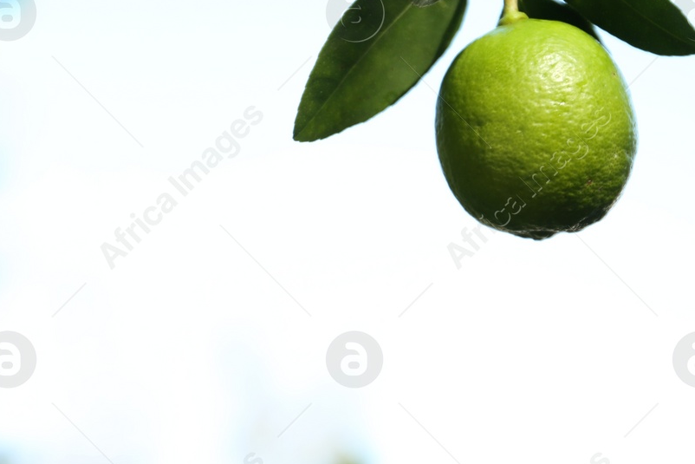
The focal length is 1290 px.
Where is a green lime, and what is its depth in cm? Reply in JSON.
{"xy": [535, 128], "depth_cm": 30.5}
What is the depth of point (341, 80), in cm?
29.5
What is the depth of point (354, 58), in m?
0.297
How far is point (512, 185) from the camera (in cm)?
30.9
